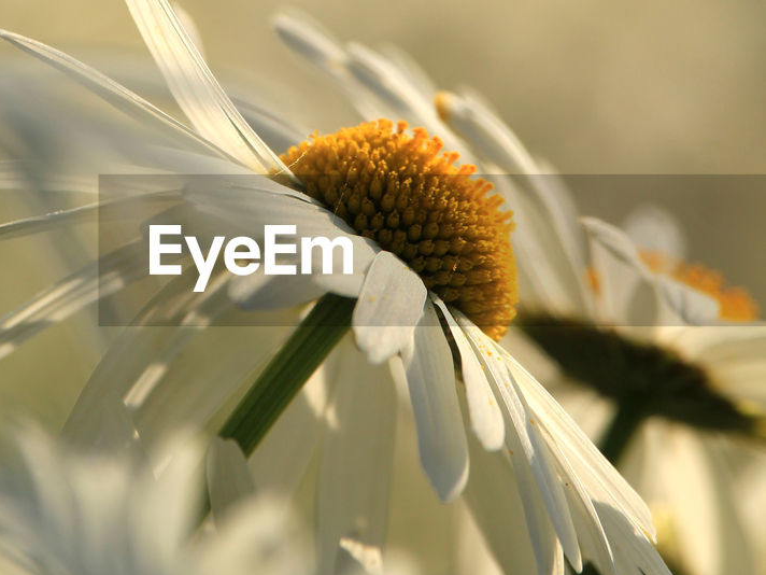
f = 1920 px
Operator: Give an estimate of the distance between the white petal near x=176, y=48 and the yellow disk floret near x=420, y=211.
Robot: 0.018 m.
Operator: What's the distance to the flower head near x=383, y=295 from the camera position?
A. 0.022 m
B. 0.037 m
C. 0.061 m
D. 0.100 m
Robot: D
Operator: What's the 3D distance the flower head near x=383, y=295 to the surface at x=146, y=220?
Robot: 0.015 m.
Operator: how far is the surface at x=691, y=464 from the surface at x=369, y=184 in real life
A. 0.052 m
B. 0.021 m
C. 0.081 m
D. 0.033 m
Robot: A
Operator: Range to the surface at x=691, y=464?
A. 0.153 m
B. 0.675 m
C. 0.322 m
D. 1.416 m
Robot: A
